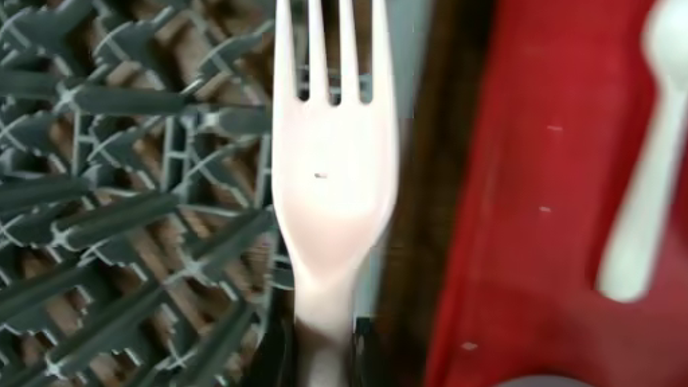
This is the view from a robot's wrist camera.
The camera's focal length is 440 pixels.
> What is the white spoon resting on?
A red surface
> Tell me how far into the scene the white fork at (x=329, y=175) sits, measured from the camera. Use centimetres. Don't use digits.
ten centimetres
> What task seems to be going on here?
The gripper seems to be moving a piece of white cutlery, perhaps to sort it or put it away.
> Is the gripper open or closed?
Closed on a handle
> Guess how far the white spoon at (x=669, y=106) is from the lens. Use centimetres. Don't use digits.
twenty-one centimetres
